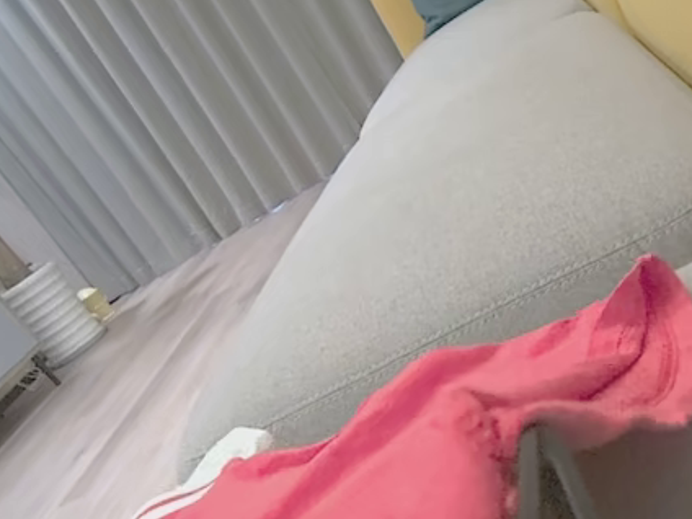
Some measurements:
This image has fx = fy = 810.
far object pixel (232, 191) vs pixel (237, 297) - Pixel (232, 191).
pixel (92, 379)/pixel (17, 2) closer to camera - Pixel (92, 379).
spatial distance pixel (92, 379) to pixel (232, 191) - 4.5 feet.
depth order pixel (222, 415) vs pixel (441, 54) - farther - Pixel (441, 54).
pixel (136, 467) depth (from camera) - 6.3 feet.
Euclidean distance pixel (136, 467) to pixel (222, 415) - 4.3 feet.
